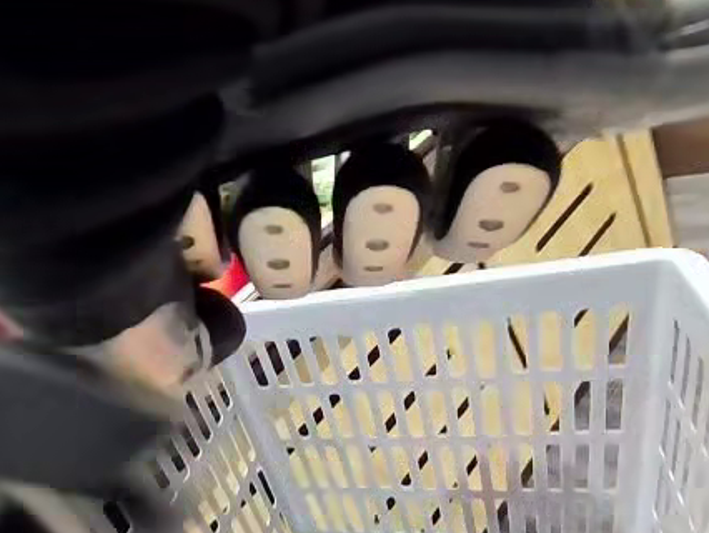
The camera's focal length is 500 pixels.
The spot at column 648, row 507 vs the spot at column 65, row 313, which is nearer the lens?
(A) the spot at column 648, row 507
(B) the spot at column 65, row 313
B

What distance separates the spot at column 178, row 393 from the camera?
(A) 98 mm
(B) 50 mm
A

camera distance: the spot at column 305, row 215 less than the spot at column 315, row 447?
(A) No
(B) Yes
B

how far away is the spot at column 295, row 490 from the spot at column 65, row 313
(A) 342 mm
(B) 567 mm
(C) 938 mm
(D) 207 mm
A

what is distance of the spot at column 322, row 120 to the camera
(A) 47 mm
(B) 79 mm
B

How far does the spot at column 315, row 447 sit from the spot at column 178, row 393?
(A) 1264 mm
(B) 2701 mm
(C) 277 mm
(D) 592 mm
C

I need to know if the spot at column 295, row 490 is closer than 160 mm to the camera.
(A) No
(B) Yes
A

What distance is there between the spot at column 322, row 120 and the spot at column 305, row 215?
17 mm

